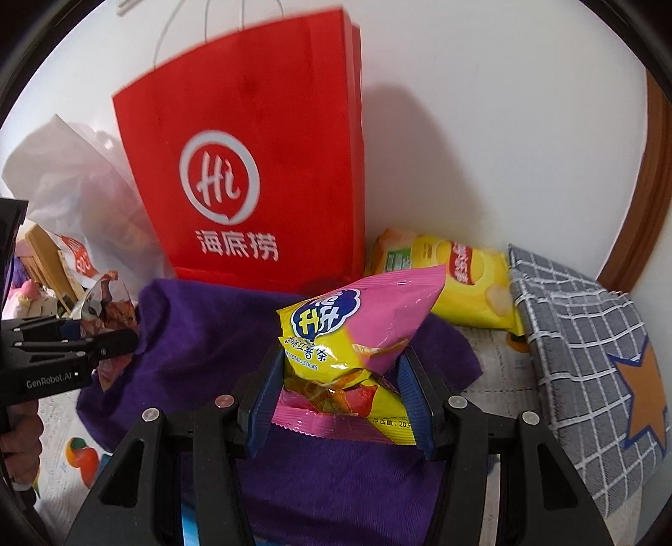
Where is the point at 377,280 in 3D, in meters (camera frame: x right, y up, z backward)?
(0.016, 0.002, -0.115)

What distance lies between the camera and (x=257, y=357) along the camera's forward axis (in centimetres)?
23.2

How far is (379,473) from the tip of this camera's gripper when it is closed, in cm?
9.7

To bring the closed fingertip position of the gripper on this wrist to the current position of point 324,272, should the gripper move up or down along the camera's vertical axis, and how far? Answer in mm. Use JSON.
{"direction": "up", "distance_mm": 48}

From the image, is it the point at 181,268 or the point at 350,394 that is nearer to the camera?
the point at 350,394

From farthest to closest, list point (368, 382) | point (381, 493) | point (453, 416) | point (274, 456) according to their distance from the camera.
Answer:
point (274, 456) > point (381, 493) > point (368, 382) > point (453, 416)

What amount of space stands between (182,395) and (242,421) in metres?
0.191

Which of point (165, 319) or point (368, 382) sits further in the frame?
point (165, 319)

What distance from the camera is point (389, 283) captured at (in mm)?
112

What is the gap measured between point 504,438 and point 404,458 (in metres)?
0.104

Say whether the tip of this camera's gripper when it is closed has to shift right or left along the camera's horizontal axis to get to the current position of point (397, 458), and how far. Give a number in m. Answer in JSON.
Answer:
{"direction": "right", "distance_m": 0.036}

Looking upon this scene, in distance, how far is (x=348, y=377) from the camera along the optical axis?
3.79 inches

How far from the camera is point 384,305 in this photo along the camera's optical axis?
10.3 cm

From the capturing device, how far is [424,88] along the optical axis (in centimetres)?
20.6

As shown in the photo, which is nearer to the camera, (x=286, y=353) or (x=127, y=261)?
(x=286, y=353)

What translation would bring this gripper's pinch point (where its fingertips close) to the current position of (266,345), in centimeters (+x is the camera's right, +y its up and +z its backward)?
(-7.4, -2.2, -11.2)

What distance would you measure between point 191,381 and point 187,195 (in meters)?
0.176

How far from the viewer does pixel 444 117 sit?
22.3 cm

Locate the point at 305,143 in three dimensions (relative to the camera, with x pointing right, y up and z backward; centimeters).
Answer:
(-2.4, 9.3, -15.0)

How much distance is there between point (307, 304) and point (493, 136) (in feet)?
0.925

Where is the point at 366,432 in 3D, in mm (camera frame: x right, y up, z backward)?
(12, -72, -112)

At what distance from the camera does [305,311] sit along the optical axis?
0.113 metres

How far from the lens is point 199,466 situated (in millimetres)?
44

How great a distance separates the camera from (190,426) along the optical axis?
2.47 inches

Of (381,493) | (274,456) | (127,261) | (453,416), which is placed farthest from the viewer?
(127,261)

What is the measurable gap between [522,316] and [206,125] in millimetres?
323

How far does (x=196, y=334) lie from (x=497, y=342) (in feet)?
1.057
